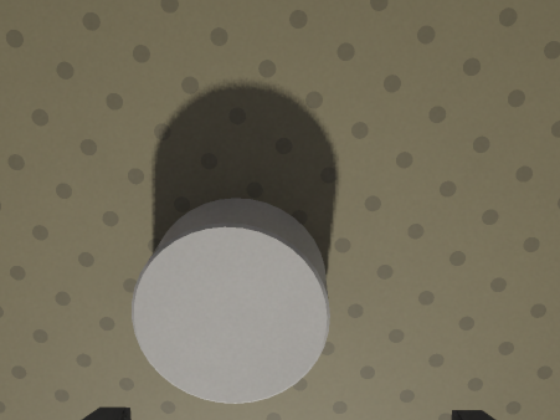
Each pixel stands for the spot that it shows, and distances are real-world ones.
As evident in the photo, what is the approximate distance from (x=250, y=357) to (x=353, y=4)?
0.089 m

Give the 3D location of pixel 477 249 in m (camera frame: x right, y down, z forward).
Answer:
(0.053, 0.011, 0.157)

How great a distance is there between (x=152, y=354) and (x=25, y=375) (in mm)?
53

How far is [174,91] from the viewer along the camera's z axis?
0.484 feet

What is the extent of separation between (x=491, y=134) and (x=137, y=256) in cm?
9.9

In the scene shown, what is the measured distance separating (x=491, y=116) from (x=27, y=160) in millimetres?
120

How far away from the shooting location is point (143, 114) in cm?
14.9

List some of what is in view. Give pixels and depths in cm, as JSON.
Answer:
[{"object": "cylinder", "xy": [232, 302], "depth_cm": 13.9}]

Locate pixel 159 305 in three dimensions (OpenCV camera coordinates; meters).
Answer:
(-0.029, 0.023, 0.140)

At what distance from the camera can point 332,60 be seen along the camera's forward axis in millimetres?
144

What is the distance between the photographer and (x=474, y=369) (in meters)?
0.168

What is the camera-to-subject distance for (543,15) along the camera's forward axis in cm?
14.0

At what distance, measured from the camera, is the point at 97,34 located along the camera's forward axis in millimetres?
144

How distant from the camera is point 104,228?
15.9 centimetres

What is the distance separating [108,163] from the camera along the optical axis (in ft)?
0.503
